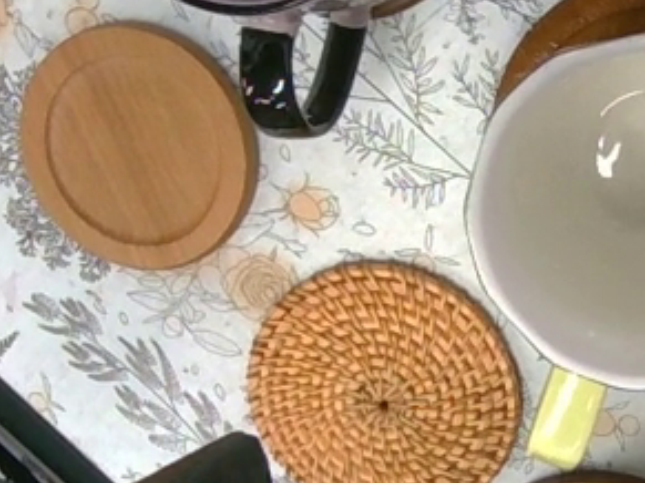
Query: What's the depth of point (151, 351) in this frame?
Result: 40.7 cm
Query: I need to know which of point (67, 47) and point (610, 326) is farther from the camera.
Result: Point (67, 47)
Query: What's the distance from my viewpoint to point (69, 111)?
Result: 38.7 cm
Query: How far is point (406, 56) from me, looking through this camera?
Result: 34.5 cm
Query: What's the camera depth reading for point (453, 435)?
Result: 36.5 cm
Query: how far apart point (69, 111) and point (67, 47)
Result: 2.3 cm
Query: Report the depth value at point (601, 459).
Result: 35.3 cm
